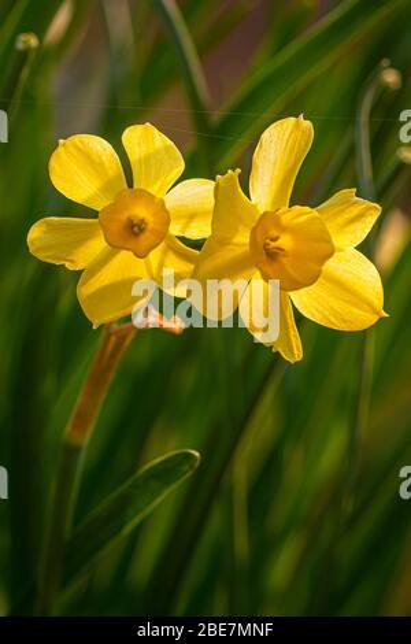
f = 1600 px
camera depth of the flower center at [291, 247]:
15.3 in
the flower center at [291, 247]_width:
0.8 in
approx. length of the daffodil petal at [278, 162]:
1.0 in
